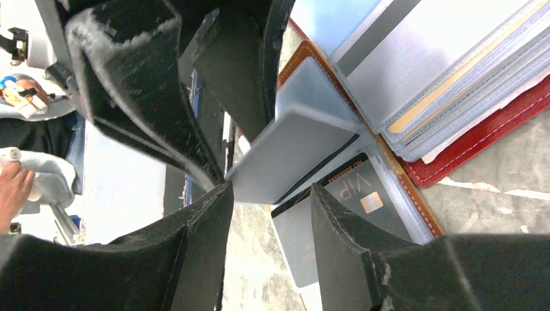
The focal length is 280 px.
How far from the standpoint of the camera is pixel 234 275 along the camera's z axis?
24.8 centimetres

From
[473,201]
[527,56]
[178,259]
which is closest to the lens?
[178,259]

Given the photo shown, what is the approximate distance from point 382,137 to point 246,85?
0.08 m

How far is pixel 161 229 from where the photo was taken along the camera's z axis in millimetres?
83

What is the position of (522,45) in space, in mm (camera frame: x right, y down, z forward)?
(91, -41, 105)

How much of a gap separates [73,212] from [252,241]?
87.8cm

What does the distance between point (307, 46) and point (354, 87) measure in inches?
1.80

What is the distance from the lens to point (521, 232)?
11.5 cm

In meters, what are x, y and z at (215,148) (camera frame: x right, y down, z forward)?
(-0.063, -0.005, 0.273)

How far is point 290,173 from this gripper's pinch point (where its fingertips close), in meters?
0.03

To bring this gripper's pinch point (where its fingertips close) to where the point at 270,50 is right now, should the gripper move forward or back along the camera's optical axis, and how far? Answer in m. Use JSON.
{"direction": "back", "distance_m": 0.025}

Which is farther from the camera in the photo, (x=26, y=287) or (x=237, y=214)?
(x=237, y=214)

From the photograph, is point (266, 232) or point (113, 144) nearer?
point (266, 232)

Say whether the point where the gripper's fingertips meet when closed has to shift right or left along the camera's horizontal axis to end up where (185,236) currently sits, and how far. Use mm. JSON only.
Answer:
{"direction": "left", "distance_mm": 21}

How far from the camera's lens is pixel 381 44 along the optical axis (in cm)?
14.4

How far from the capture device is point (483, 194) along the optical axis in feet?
0.41

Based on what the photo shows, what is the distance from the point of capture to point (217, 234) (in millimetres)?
116

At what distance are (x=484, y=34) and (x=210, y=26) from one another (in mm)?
119

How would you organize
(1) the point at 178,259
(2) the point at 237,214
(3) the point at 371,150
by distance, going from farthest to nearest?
1. (2) the point at 237,214
2. (3) the point at 371,150
3. (1) the point at 178,259

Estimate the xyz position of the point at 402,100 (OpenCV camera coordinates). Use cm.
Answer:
(5.8, -2.5, 13.3)

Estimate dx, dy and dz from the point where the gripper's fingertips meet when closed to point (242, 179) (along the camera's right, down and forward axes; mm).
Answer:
(-15, -5, 7)

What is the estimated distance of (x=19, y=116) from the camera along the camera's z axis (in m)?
0.80

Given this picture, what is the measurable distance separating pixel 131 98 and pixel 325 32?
133 mm

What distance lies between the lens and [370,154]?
154mm

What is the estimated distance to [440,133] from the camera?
0.409 feet

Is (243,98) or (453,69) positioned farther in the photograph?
(243,98)
